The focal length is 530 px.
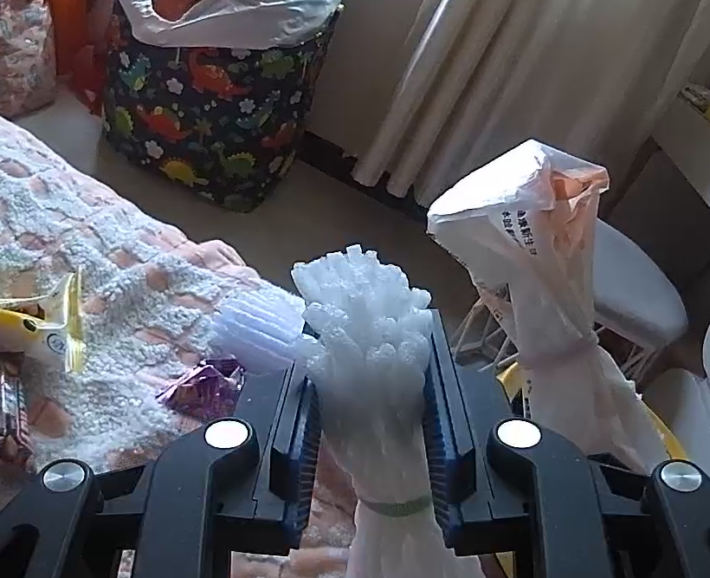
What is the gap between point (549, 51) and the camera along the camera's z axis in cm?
114.1

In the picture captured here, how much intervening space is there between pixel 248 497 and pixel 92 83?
153.6cm

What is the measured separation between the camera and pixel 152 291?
0.329 meters

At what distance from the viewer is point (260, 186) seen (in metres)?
1.251

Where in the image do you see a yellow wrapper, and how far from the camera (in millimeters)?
[2,311], 231 millimeters

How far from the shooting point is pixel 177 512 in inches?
2.56

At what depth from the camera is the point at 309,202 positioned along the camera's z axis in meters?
1.412

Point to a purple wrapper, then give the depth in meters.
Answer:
[201,389], 0.256 meters

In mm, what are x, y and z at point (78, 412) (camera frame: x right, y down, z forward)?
(-144, 69, 249)

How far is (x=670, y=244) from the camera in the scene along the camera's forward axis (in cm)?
136.0

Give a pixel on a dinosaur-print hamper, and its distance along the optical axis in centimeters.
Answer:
(220, 126), 106.9 centimeters

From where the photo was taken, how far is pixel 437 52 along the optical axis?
1.133 m

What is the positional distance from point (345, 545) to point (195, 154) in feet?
3.349

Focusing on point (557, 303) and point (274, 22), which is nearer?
point (557, 303)

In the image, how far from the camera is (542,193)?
18.1 cm

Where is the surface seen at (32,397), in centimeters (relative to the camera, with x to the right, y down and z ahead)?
(-16.7, 6.2, 24.0)

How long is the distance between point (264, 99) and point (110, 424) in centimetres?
92.9

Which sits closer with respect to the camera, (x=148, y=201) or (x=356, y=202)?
(x=148, y=201)

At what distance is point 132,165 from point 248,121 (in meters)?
0.345

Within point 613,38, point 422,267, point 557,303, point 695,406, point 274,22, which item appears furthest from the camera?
point 422,267
